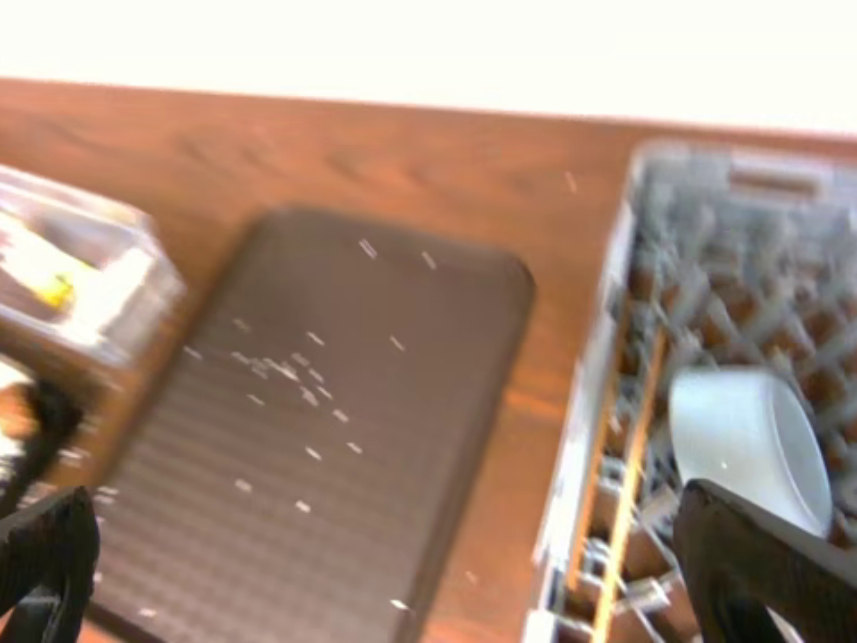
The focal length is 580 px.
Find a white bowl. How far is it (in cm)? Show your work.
Pixel: (747, 447)
Endpoints: (669, 402), (823, 466)
Span in the image = sqrt((823 - 669)**2 + (466 - 402)**2) = 167 px
Real span ~ 9.2 cm
Distance from the camera = focal length * real span / span in the image = 580 * 9.2 / 167 = 32.0 cm
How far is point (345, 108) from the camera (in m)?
0.685
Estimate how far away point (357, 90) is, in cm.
67.8
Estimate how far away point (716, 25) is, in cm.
49.5
